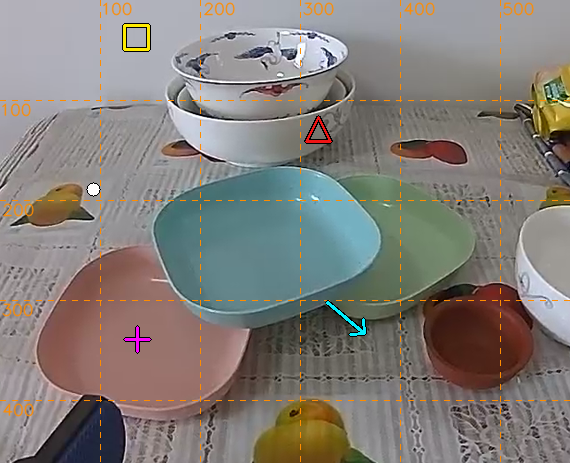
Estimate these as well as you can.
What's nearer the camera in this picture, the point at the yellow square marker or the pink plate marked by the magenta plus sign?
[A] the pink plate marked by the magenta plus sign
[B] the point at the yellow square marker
A
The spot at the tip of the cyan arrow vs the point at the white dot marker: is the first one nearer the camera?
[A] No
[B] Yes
B
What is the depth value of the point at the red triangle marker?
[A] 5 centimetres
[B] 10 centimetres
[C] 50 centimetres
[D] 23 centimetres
C
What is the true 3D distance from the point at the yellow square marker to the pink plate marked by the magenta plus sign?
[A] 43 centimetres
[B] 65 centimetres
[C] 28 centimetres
A
